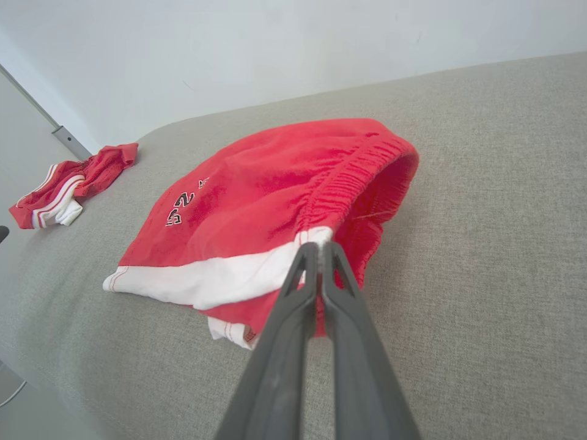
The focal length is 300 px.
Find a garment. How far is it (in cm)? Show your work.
Location: (76, 179)
Edge pixels: (25, 228), (112, 146)
Apparent span = √((112 − 25)² + (228 − 146)²) = 120 px
Physical span ≈ 17.3 cm
Distance = focal length × physical span / apparent span = 300 × 17.3 / 120 = 43.2 cm
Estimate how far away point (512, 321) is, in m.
0.157
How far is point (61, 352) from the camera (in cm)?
27.9
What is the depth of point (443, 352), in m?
0.161
